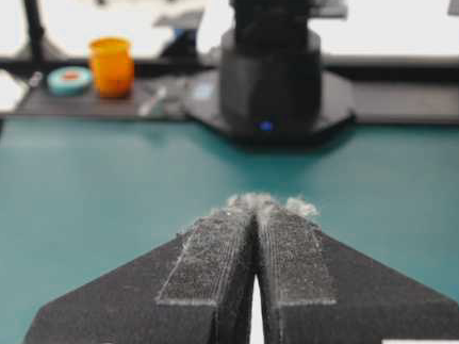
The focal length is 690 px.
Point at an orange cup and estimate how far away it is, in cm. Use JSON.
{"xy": [112, 66], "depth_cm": 91.3}
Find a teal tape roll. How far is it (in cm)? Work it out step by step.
Location: (69, 81)
Edges: (46, 80), (92, 80)
Apparent size = 92 - 46 = 46 px
Actual size ~ 6.2 cm
Distance from the camera = focal length * actual size / apparent size = 690 * 6.2 / 46 = 93.0 cm
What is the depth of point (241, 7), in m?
0.74
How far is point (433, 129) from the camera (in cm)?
85.4
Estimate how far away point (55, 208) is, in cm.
69.0
